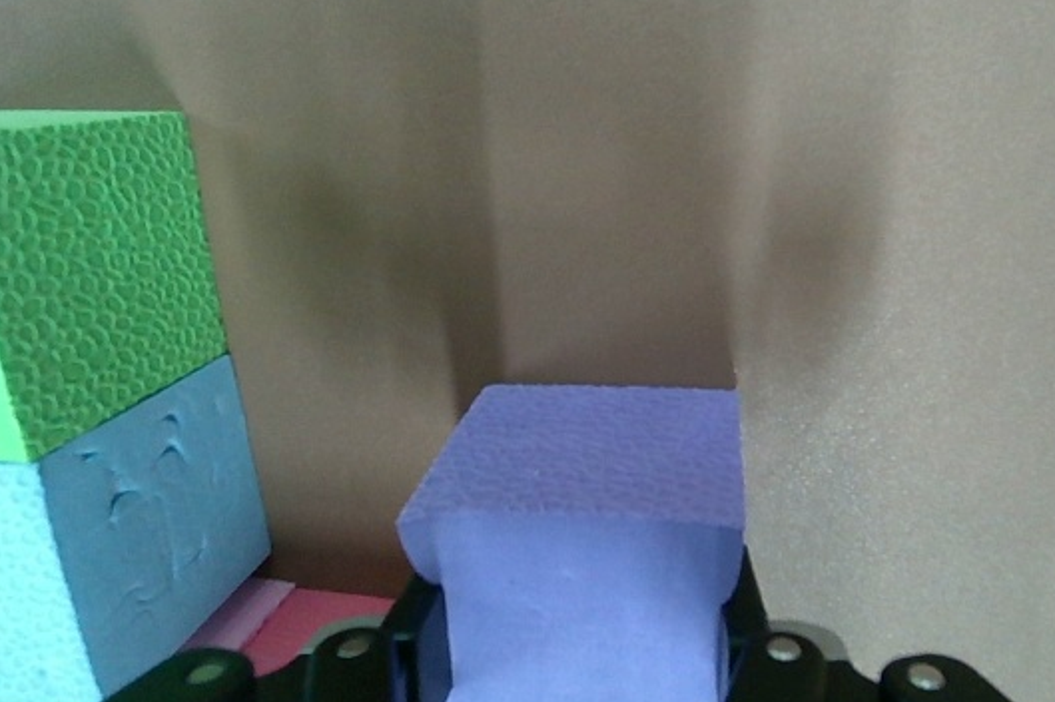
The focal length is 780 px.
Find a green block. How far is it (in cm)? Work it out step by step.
Location: (104, 298)
Opposite edges: (108, 114), (108, 417)
Span in pixels = 417 - 114 = 303 px
Physical span ~ 6.2 cm
Distance from the camera = focal length * physical span / span in pixels = 780 * 6.2 / 303 = 16.0 cm
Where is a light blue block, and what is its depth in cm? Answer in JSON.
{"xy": [132, 529], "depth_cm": 16.4}
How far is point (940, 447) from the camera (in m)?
0.179
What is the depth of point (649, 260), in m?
0.174
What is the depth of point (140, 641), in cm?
16.8
